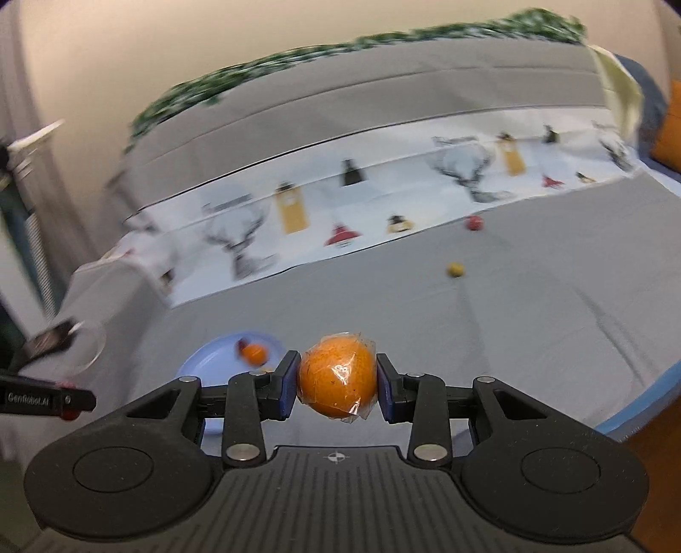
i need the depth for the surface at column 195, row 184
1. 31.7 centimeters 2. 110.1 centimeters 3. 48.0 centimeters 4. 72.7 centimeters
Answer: 4
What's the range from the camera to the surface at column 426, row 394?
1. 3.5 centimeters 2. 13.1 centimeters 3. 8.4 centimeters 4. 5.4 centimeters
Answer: 3
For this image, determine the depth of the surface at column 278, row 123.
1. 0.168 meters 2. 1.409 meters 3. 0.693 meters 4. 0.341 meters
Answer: 3
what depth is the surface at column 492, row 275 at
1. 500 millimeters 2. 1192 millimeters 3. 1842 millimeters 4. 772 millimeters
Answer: 1
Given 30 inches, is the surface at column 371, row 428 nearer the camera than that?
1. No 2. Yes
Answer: 2
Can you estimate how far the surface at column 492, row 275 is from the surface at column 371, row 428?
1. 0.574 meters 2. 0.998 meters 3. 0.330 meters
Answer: 3
